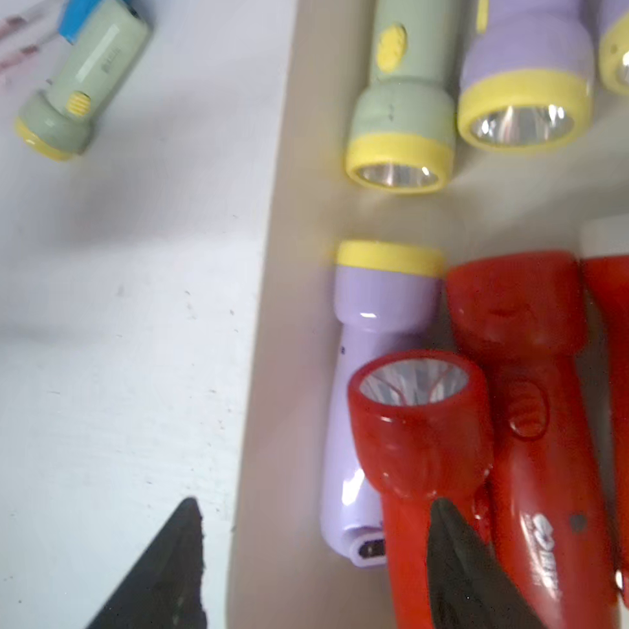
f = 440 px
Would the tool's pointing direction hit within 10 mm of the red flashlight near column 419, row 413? no
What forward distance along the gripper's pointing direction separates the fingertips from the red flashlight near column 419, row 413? In the gripper's forward direction, the gap from the tips to the red flashlight near column 419, row 413 measures 1.5 in.
